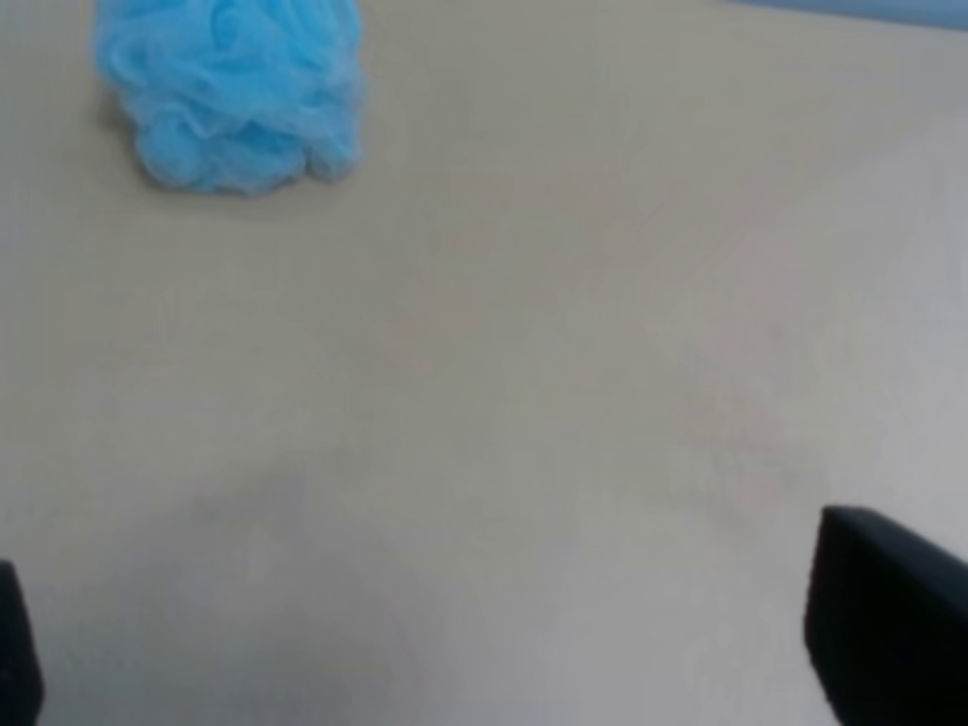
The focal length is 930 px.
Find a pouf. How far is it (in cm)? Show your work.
Pixel: (229, 89)
Edge pixels: (117, 97), (359, 97)
Span in pixels = 359 - 117 = 242 px
Actual span ≈ 12.4 cm
Distance from the camera = focal length · actual span / span in pixels = 930 · 12.4 / 242 = 47.7 cm
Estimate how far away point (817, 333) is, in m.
0.45
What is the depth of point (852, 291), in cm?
46.8
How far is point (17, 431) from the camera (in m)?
0.42
